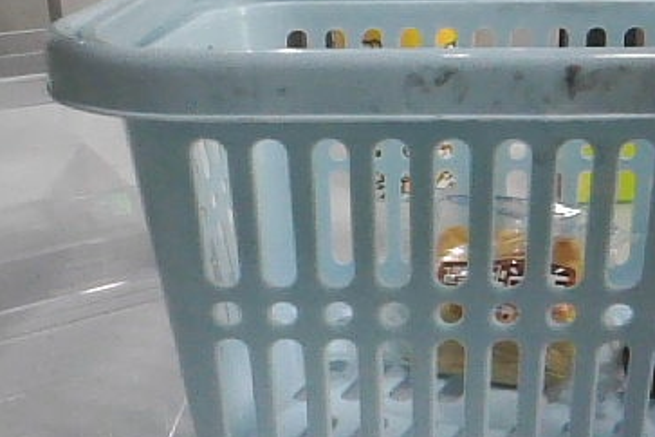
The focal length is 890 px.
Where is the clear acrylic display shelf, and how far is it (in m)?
(2, 197), 0.664 m
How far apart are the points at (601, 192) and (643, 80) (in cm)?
4.4
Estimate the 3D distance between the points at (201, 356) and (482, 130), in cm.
13.0
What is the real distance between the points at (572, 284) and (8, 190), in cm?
52.9
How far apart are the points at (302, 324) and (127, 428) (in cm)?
14.0
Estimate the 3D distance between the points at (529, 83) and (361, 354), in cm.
11.7
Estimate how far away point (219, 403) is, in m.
0.32
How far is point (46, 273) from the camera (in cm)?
54.1
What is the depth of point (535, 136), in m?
0.27
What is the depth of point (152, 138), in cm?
28.0
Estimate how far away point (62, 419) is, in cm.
40.5
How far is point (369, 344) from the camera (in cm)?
30.8
